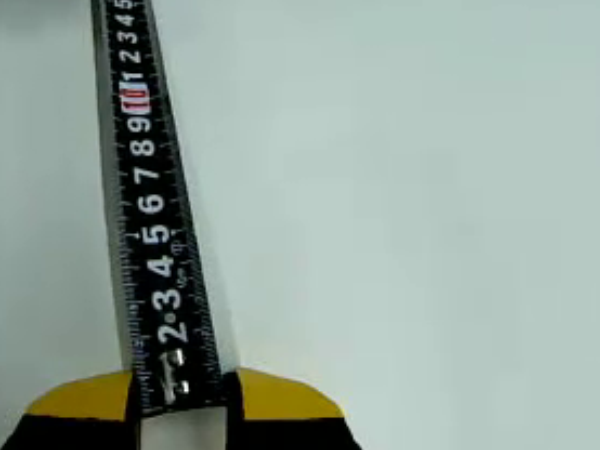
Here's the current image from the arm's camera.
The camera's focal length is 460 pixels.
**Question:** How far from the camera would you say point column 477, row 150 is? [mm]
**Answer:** Roughly 178 millimeters from the viewpoint.

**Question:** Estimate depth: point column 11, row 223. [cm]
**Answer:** It's roughly 13.5 centimeters from the lens.

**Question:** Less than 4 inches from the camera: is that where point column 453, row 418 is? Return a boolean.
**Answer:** false

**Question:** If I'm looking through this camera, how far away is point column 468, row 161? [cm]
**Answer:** About 17.6 centimeters.

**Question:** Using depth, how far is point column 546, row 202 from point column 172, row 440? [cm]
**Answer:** About 16.8 centimeters.

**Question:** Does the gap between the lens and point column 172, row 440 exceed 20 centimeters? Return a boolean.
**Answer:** false

